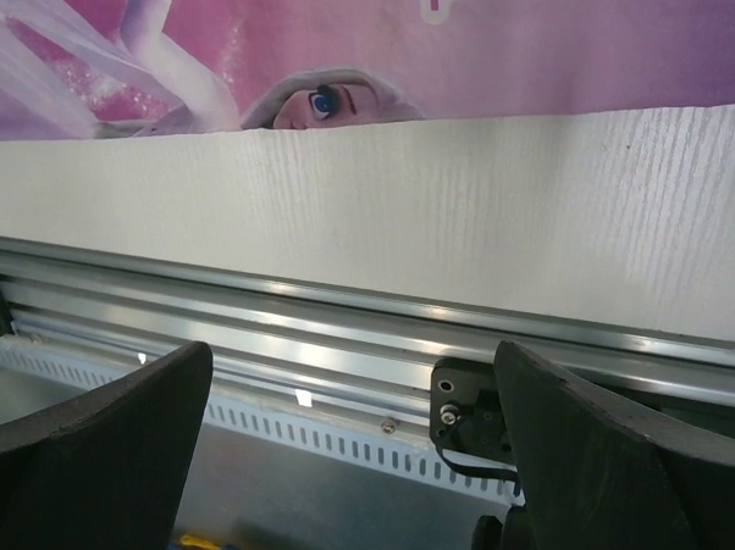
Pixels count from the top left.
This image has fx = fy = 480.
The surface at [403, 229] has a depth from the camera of 0.266 m.
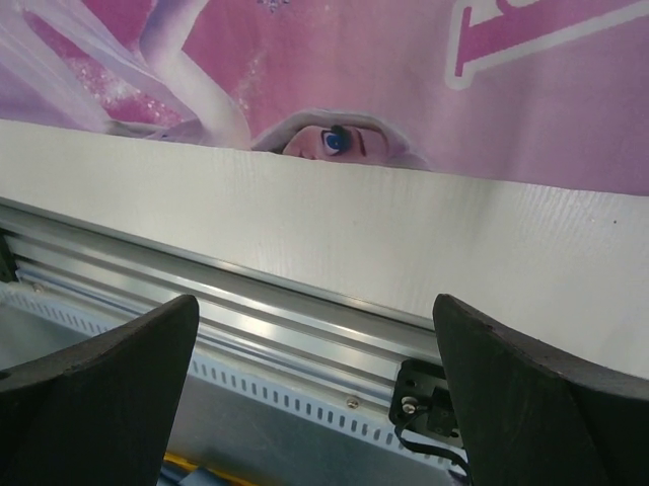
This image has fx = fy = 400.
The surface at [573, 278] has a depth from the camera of 0.211 m.
